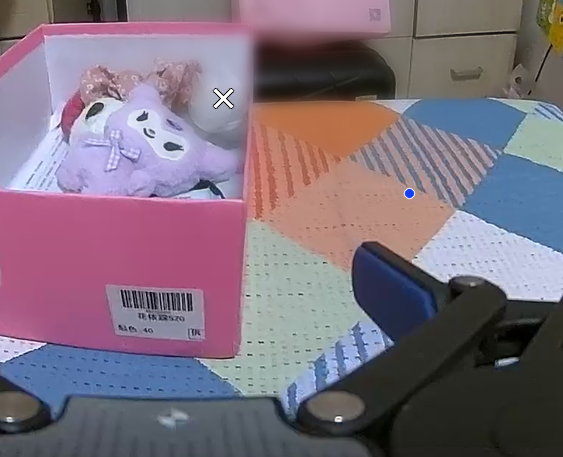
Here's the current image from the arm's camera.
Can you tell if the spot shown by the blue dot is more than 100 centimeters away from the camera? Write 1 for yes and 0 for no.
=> 0
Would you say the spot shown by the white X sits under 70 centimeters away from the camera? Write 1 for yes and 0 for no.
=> 1
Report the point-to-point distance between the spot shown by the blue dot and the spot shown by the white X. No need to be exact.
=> 17 centimeters.
